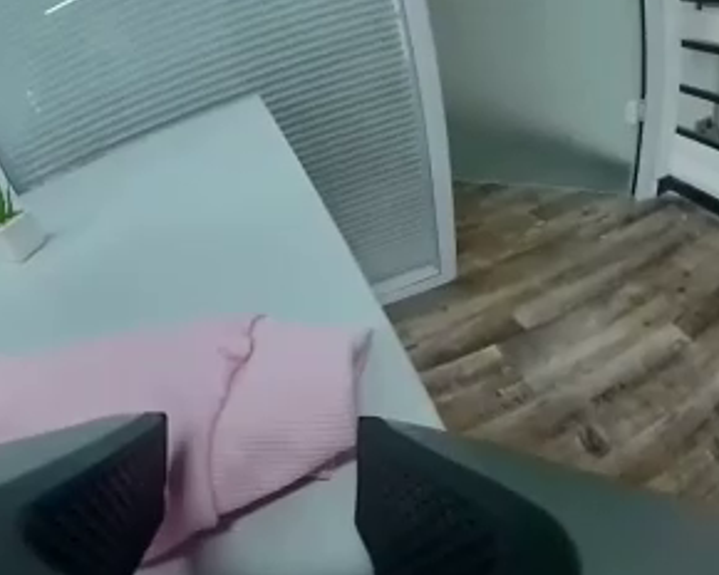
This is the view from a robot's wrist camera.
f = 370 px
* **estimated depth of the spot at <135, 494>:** 71 millimetres
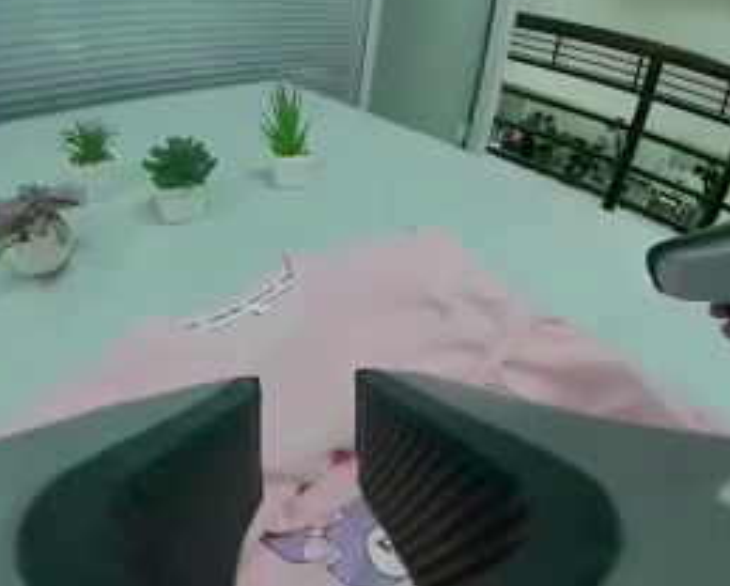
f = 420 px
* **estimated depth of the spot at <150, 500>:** 72 millimetres
